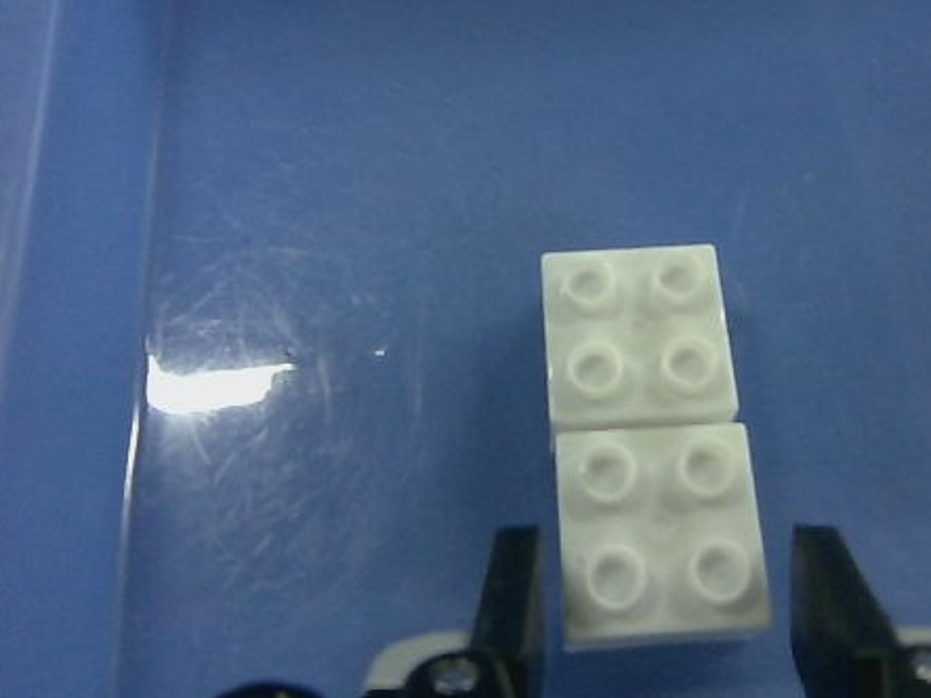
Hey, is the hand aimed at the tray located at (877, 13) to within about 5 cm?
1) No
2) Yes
1

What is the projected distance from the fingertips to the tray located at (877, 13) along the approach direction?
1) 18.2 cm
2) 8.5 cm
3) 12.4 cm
2

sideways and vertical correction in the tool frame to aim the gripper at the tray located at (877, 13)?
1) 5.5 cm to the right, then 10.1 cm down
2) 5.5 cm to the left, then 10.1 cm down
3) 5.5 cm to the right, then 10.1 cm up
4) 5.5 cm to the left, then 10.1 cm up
3

